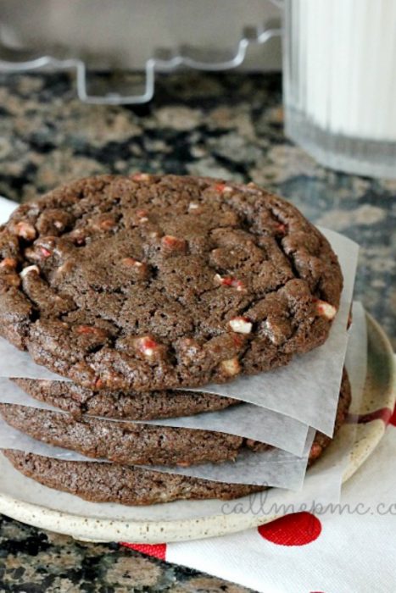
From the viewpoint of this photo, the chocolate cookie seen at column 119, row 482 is 0.445 meters away.
